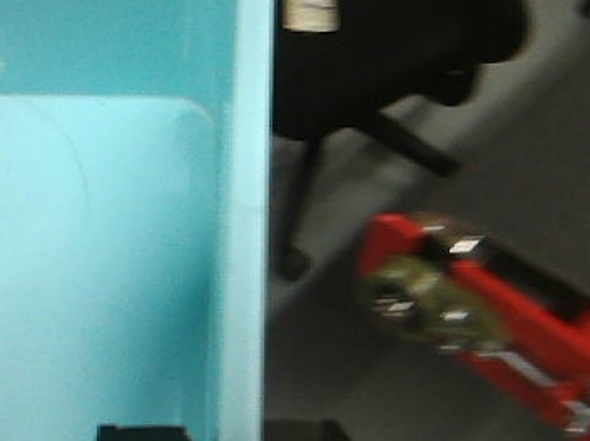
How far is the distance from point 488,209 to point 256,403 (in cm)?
52.9

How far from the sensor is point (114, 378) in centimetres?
20.5

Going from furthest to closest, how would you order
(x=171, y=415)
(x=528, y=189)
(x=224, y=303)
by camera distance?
(x=528, y=189)
(x=171, y=415)
(x=224, y=303)

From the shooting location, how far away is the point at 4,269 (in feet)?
0.680

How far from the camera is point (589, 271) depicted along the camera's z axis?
0.590 m

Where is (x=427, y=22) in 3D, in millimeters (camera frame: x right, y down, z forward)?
(176, -267, 1160)

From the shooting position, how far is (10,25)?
20.1cm

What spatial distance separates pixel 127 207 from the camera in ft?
0.730

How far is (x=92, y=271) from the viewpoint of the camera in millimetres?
213

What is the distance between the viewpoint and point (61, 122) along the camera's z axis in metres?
0.224

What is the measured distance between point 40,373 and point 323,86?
0.946 meters

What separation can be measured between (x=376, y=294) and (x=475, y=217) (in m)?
0.099

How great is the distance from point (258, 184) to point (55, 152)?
0.116 metres

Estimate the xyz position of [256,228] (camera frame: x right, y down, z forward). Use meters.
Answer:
(-0.006, 0.001, 0.120)

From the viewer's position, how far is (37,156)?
216 mm

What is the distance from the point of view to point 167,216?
228 millimetres

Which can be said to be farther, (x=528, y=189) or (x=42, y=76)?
(x=528, y=189)

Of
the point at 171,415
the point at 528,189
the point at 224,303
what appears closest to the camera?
the point at 224,303

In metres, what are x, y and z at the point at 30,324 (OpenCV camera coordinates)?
(-0.067, 0.027, 0.203)

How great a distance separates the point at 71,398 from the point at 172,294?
3.9 cm

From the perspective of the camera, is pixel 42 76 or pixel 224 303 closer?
pixel 224 303

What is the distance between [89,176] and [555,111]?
0.536 meters

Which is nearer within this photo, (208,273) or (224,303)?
(224,303)
